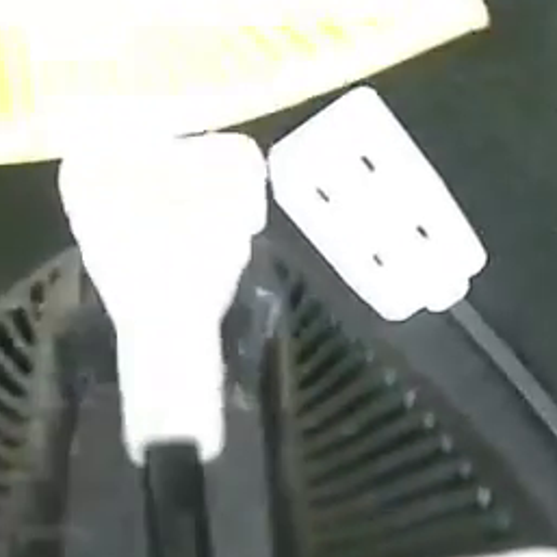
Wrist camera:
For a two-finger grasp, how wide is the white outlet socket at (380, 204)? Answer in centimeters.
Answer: 3.1 cm.
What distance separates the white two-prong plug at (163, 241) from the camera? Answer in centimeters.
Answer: 11.5 cm.
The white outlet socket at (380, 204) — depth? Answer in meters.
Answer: 0.217 m.
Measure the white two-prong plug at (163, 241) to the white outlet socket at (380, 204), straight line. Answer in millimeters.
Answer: 110 mm.
